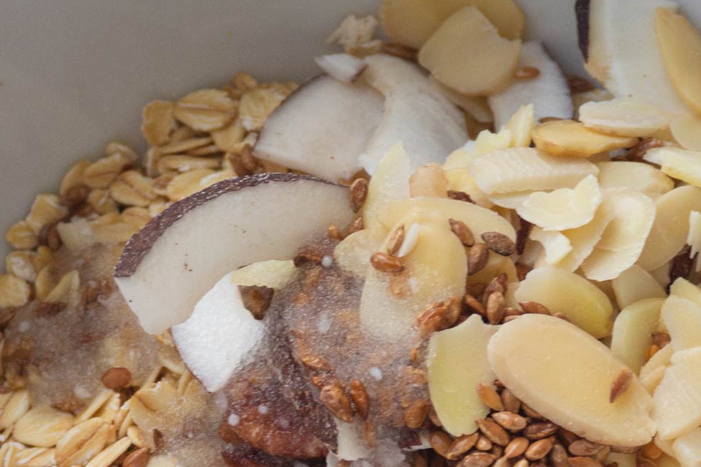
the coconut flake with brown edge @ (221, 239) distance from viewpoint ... 12.7 inches
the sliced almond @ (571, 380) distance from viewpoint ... 11.9 inches
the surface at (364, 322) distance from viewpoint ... 12.2 inches
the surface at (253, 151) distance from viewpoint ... 13.4 inches
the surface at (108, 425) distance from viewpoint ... 12.9 inches
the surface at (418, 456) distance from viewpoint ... 12.2 inches
